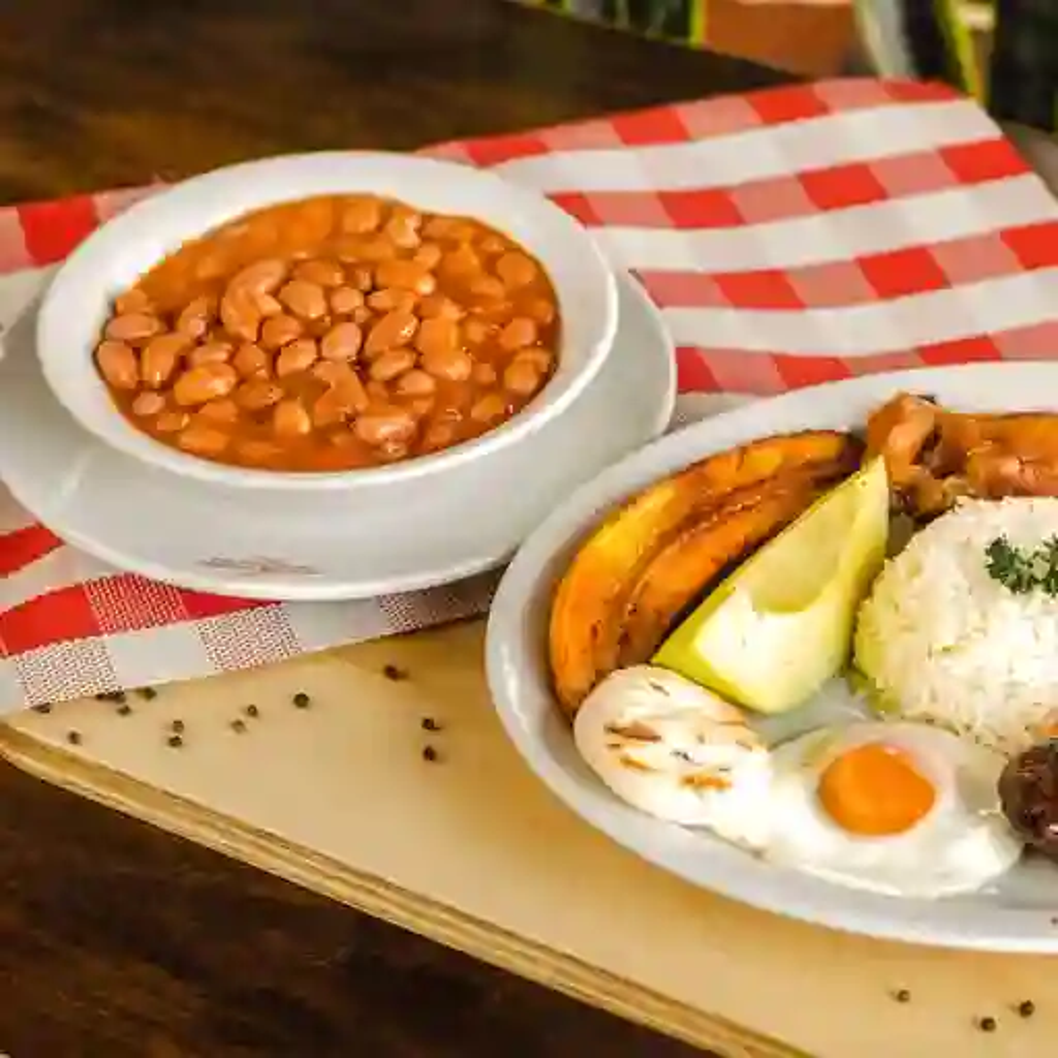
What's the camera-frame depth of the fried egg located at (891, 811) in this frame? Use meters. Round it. 0.80 meters
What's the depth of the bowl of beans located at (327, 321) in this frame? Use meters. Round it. 0.97 meters
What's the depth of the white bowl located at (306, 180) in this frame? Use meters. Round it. 1.05 meters
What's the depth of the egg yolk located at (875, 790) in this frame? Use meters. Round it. 0.80 meters
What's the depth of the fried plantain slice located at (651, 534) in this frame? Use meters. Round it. 0.89 meters
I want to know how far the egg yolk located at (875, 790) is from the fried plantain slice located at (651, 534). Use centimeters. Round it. 12 centimeters
